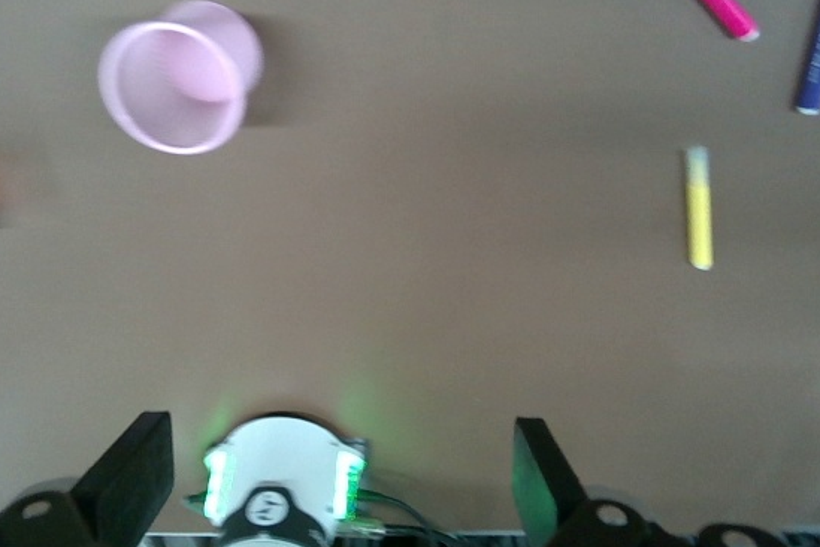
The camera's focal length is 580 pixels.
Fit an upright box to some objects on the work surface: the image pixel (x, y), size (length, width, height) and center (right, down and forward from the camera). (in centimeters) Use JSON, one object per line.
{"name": "pink plastic cup", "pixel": [178, 82], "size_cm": [9.4, 9.1, 9.6], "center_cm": [-16.1, -14.7, 40.9]}

